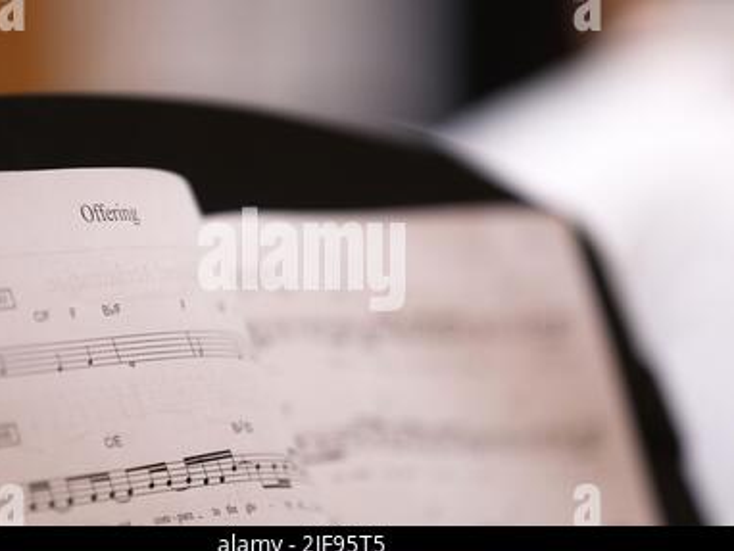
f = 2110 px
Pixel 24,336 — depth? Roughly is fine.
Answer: I'd say 76 centimetres.
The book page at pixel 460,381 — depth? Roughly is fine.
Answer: I'd say 103 centimetres.
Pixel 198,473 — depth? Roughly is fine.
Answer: I'd say 78 centimetres.
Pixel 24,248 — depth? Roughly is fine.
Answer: I'd say 77 centimetres.
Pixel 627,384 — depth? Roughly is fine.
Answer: I'd say 107 centimetres.
